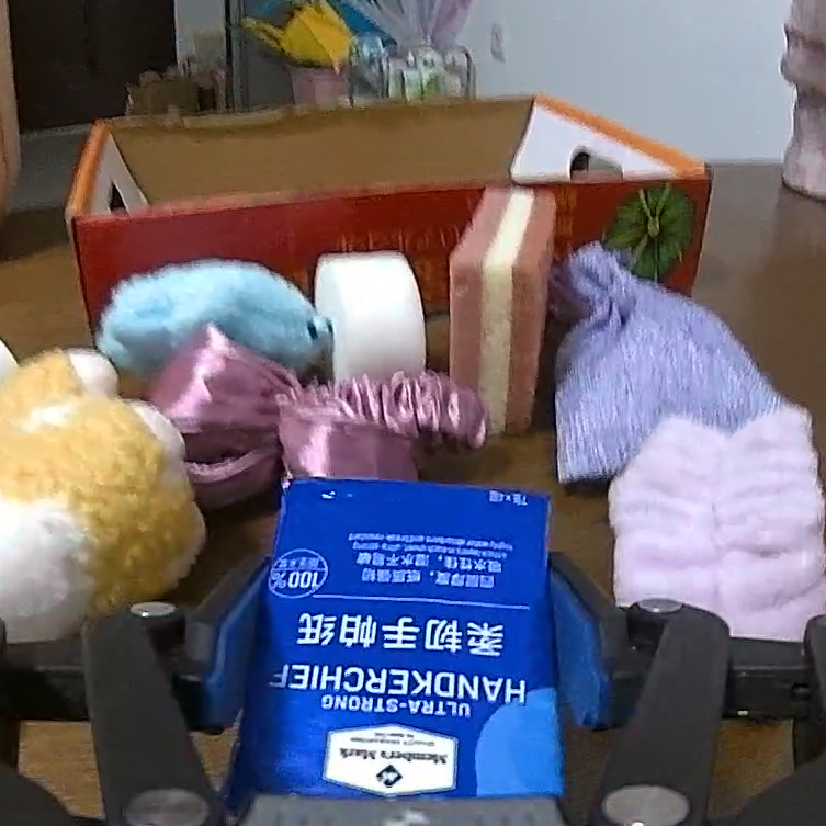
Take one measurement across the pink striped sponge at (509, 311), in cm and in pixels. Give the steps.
True size ≈ 3.5 cm
Opposite edges: (449, 305), (546, 316)
Size in the image = sqrt((546 - 449)^2 + (316 - 305)^2) = 98 px
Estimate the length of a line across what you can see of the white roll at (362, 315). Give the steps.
True size ≈ 3.6 cm
Opposite edges: (327, 320), (423, 309)
Size in the image = sqrt((423 - 327)^2 + (320 - 309)^2) = 97 px
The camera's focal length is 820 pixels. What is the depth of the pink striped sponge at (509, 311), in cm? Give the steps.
Depth = focal length * true size / size in the image = 820 * 3.5 / 98 = 29.3 cm
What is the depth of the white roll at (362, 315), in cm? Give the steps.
Depth = focal length * true size / size in the image = 820 * 3.6 / 97 = 30.4 cm
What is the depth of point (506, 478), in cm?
29.2
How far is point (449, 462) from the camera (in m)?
0.298
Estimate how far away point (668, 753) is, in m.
0.069
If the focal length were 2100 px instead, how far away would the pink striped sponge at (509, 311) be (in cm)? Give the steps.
Depth = focal length * true size / size in the image = 2100 * 3.5 / 98 = 75.0 cm
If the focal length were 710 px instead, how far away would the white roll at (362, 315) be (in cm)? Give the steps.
Depth = focal length * true size / size in the image = 710 * 3.6 / 97 = 26.4 cm
